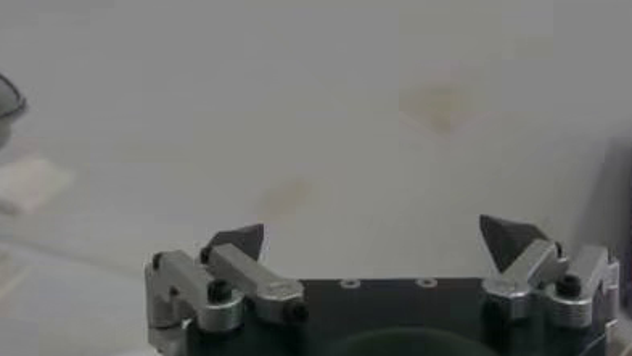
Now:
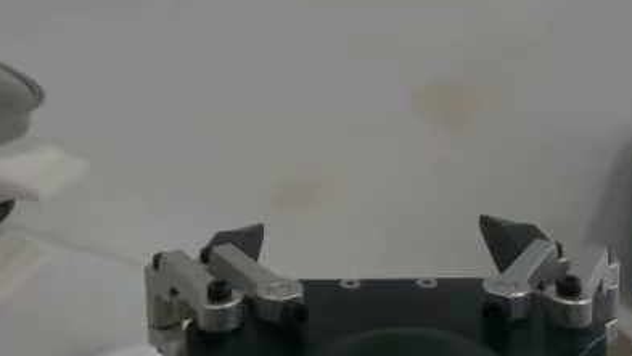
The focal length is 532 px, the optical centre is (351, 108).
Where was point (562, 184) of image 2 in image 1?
[548, 186]
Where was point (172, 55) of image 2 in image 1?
[158, 60]
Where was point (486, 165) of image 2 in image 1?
[474, 167]
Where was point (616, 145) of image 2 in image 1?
[602, 147]
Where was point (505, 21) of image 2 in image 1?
[492, 24]
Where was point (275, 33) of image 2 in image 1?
[262, 37]
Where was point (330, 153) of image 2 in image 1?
[318, 158]
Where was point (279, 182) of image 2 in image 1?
[266, 187]
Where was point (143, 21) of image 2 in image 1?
[128, 26]
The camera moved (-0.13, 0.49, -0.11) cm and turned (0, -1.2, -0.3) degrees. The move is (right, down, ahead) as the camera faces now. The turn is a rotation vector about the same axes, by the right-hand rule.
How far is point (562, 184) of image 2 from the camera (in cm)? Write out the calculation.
Same point in image 1: (548, 186)
Lens distortion: small
With the camera's turn undone = (548, 186) rotated by (0, 1.2, 0.3) degrees = (560, 188)
Shift in y = 188 − 184 = 4 px, too small to triangulate
Depth ≈ 75.2 cm
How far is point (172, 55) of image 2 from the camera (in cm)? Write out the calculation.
Same point in image 1: (158, 60)
Lens distortion: small
With the camera's turn undone = (158, 60) rotated by (0, 1.2, 0.3) degrees = (171, 59)
Shift in y = 59 − 55 = 4 px, too small to triangulate
Depth ≈ 65.1 cm
